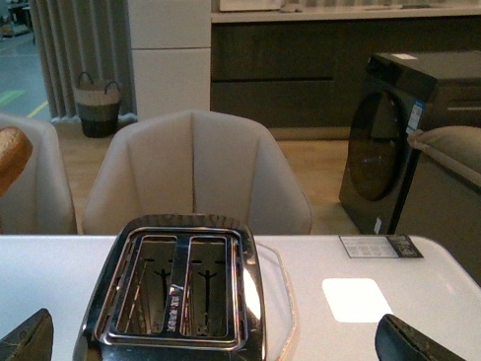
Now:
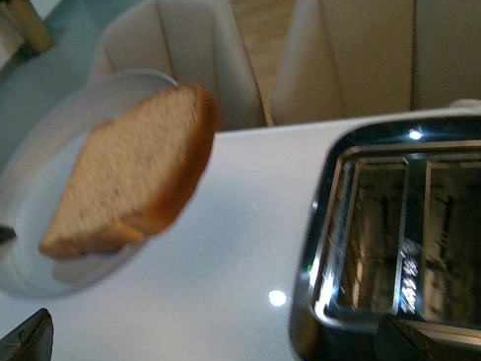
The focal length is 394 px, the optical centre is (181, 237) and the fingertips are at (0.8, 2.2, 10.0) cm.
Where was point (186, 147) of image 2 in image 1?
[4, 155]
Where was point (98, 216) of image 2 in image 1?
out of view
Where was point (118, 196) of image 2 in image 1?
out of view
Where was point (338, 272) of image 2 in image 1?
[120, 308]
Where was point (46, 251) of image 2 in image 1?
out of view
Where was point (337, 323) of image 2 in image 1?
[115, 344]
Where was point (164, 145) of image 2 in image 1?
out of view
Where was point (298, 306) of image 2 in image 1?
[85, 333]
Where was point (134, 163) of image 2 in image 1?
out of view
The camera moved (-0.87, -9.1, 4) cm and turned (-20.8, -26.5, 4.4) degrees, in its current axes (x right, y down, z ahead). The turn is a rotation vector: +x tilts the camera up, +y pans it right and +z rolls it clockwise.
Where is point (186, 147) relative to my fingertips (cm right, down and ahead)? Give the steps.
Match in image 1: (4, 155)
Lens distortion: small
Without the rotation = (4, 155) rotated by (20.8, 26.5, -4.4) degrees = (177, 10)
Parallax in y = 10 - 147 = -137 px
Pixels from centre = 10 - 237 = -227 px
Depth = (focal length * move down - pixels from centre * move ahead) / parallax = (394 * (-9.1) - (-227) * 4) / (-137) = (-3585.4 - (-908)) / (-137) = -2677.4 / (-137) = 19.5 cm
Right of the camera = (x - centre x) * depth / focal length = (186 - 181) * 19.5 / 394 = 0.2 cm
Down from the camera = (y - centre y) * depth / focal length = (147 - 237) * 19.5 / 394 = -4.5 cm
From the fingertips = (right, down, depth) - fingertips = (0.2, -4.5, 19.5) - (0.8, 2.2, 10.0) = (-0.6, -6.7, 9.5) cm
Would closing now pinch that exact spot? no
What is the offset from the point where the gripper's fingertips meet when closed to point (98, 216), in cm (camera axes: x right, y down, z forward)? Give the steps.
Match in image 1: out of view, so can't triangulate
Depth by eye: about 23.2 cm
Right of the camera = (x - centre x) * depth / focal length = (98 - 181) * 23.2 / 394 = -4.9 cm
Down from the camera = (y - centre y) * depth / focal length = (216 - 237) * 23.2 / 394 = -1.2 cm
From the fingertips = (right, down, depth) - fingertips = (-4.9, -1.2, 23.2) - (0.8, 2.2, 10.0) = (-5.7, -3.4, 13.2) cm
Would closing now pinch that exact spot? no
